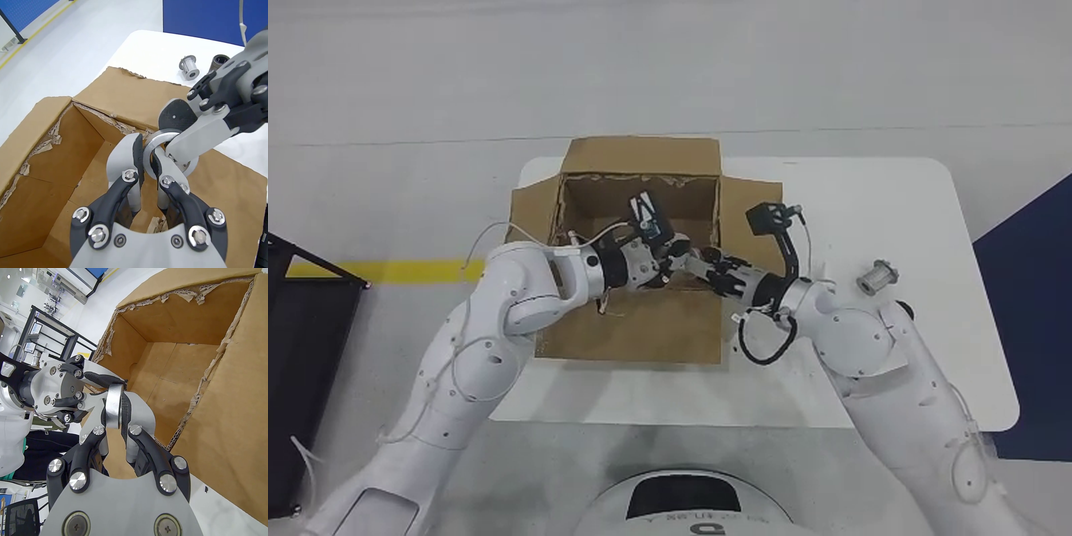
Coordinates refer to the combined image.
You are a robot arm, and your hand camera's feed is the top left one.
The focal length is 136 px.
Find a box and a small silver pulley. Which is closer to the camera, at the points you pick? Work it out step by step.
Box: pixel (42, 169), depth ≈ 23.3 cm
Small silver pulley: pixel (188, 67), depth ≈ 41.8 cm
Comparison: 23.3 < 41.8
Closer to the camera: box
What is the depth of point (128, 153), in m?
0.101
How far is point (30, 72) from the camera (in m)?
1.658
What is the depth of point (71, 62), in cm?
164.3
